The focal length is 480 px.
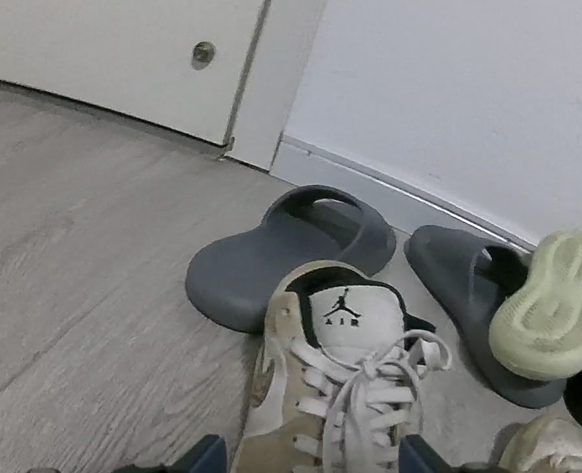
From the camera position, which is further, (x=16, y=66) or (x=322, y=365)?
(x=16, y=66)

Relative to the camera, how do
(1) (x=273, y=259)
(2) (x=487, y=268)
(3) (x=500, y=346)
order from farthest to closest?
(2) (x=487, y=268) → (1) (x=273, y=259) → (3) (x=500, y=346)

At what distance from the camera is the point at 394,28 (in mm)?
538

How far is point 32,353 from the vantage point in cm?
28.3

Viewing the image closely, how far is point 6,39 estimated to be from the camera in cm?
67.7

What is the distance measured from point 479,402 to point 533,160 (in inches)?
12.71

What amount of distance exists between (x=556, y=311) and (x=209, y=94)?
1.618 ft

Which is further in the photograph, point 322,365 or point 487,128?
point 487,128

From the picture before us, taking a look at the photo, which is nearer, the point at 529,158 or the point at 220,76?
the point at 529,158

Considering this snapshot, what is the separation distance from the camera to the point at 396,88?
0.565 m

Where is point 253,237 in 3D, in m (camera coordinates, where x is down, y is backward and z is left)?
(0.000, -0.440, 0.034)

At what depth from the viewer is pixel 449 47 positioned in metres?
0.526

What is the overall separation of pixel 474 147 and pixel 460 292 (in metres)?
0.207

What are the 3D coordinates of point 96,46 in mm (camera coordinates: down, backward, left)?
(-293, -642, 288)

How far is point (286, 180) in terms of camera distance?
2.105 feet

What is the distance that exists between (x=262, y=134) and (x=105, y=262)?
1.007 ft

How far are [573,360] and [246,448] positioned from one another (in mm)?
269

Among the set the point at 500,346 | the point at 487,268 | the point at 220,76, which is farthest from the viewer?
the point at 220,76

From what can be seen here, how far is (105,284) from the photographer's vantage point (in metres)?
0.366

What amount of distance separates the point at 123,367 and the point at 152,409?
0.131 feet

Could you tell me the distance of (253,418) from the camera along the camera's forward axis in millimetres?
235

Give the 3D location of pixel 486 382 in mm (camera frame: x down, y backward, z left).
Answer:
(127, -396, -176)

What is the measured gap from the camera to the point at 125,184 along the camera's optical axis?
1.704 ft
